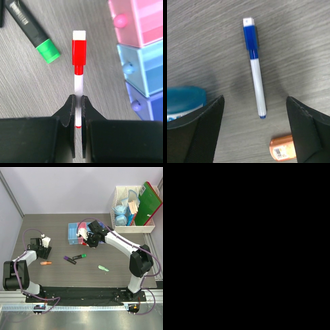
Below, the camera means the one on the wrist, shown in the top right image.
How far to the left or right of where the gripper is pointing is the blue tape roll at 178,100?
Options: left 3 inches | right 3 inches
left 3 inches
